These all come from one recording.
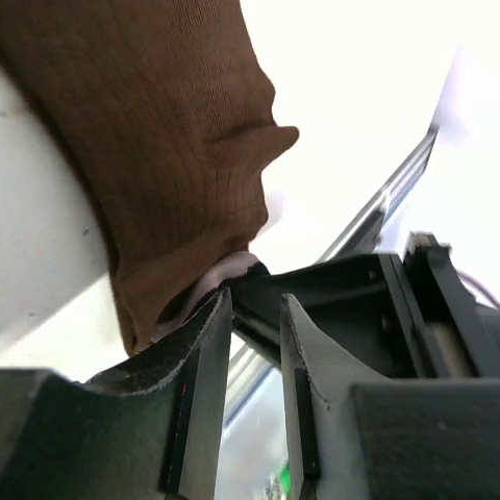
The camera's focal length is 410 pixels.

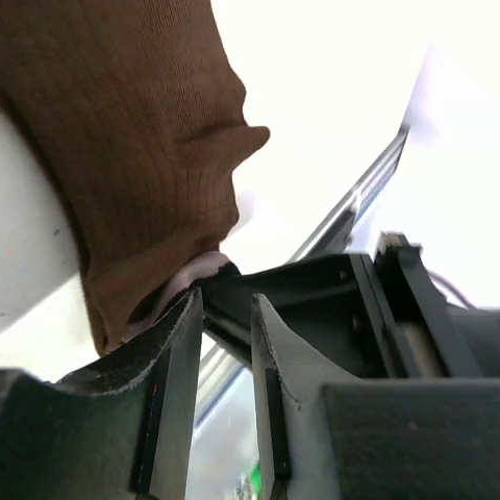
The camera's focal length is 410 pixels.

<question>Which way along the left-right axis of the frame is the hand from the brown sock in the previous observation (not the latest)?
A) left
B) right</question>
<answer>B)</answer>
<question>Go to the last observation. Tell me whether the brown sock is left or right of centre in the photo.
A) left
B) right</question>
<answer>A)</answer>
